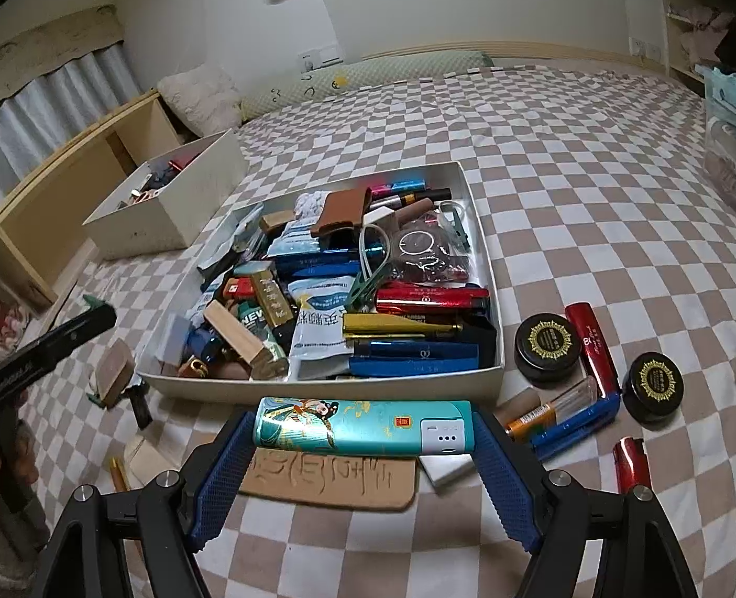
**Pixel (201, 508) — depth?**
About 5.6 centimetres.

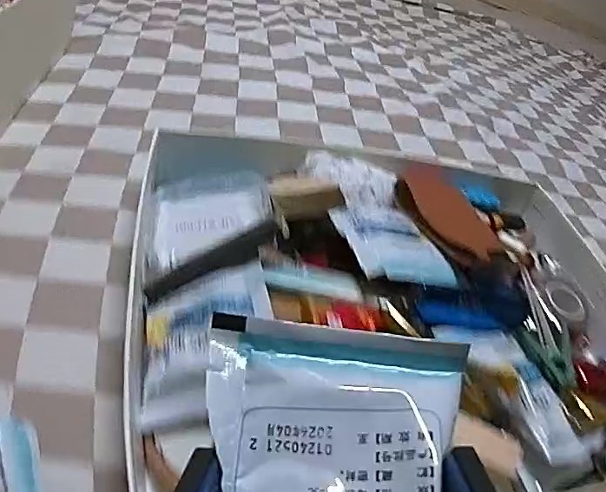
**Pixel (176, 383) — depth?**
About 21.7 centimetres.

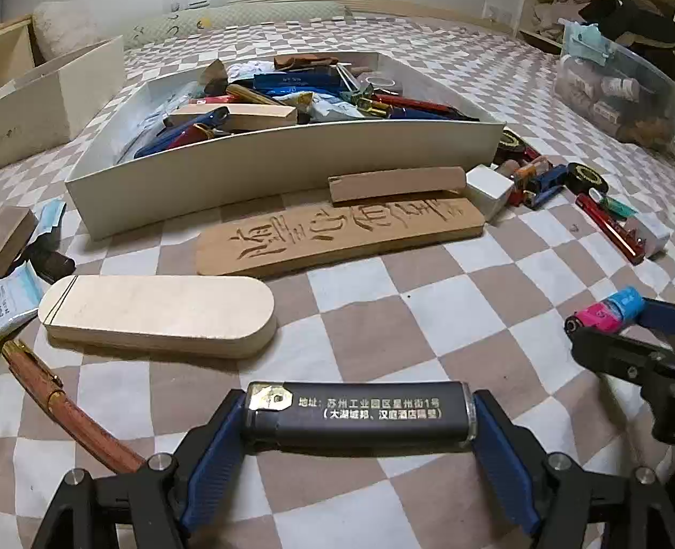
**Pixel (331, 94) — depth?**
About 26.4 centimetres.

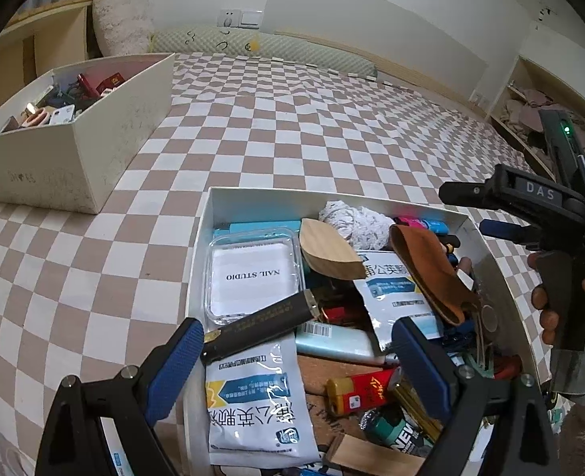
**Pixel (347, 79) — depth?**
About 71.1 centimetres.

